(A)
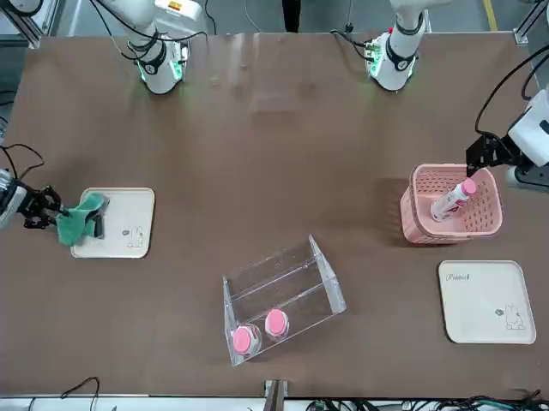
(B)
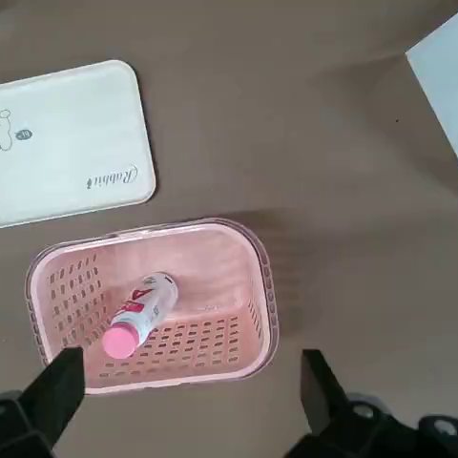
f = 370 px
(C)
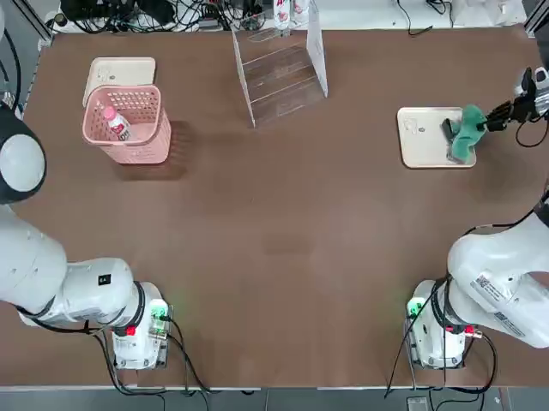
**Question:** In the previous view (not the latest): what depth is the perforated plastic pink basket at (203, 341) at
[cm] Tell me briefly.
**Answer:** Around 54.3 centimeters.

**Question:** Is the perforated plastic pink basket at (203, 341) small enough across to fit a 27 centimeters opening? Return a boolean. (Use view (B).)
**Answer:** True

